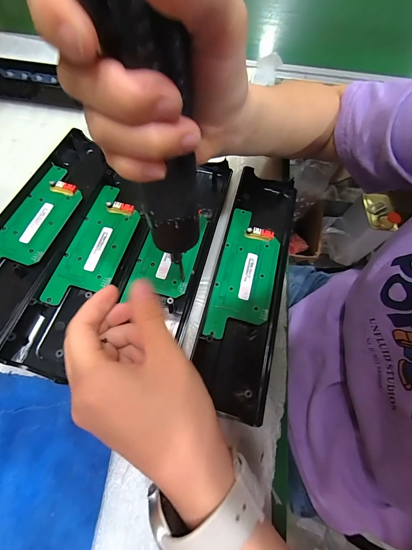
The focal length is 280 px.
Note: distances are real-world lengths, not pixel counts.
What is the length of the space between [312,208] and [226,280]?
2.795ft

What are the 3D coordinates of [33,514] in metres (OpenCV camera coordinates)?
(-0.119, 0.159, 0.203)

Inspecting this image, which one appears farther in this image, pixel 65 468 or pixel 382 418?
pixel 382 418

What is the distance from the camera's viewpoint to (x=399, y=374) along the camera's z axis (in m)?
0.249

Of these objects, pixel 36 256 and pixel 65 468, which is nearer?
pixel 65 468

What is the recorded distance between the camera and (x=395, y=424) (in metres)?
0.243

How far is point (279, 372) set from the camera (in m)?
0.258

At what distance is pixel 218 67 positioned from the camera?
0.375 ft

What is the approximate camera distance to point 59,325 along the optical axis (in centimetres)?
24.9

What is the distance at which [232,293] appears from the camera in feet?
0.862

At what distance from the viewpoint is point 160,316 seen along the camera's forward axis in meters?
0.177

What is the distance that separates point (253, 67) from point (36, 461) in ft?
1.827

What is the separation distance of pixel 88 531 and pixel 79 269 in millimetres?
192

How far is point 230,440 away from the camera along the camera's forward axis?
0.773 ft

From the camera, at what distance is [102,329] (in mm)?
203

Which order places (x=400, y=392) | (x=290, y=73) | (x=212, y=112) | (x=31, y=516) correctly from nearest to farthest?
1. (x=212, y=112)
2. (x=31, y=516)
3. (x=400, y=392)
4. (x=290, y=73)

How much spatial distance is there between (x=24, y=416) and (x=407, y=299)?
318mm

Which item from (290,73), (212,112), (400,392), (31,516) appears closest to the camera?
(212,112)

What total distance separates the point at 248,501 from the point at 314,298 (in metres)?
0.308

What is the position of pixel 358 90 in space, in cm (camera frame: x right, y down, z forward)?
(15.0, -18.7, 26.3)

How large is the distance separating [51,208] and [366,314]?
33.6 centimetres

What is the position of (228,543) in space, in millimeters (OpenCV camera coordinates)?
(9, 121, 142)

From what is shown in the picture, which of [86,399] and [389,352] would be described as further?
[389,352]
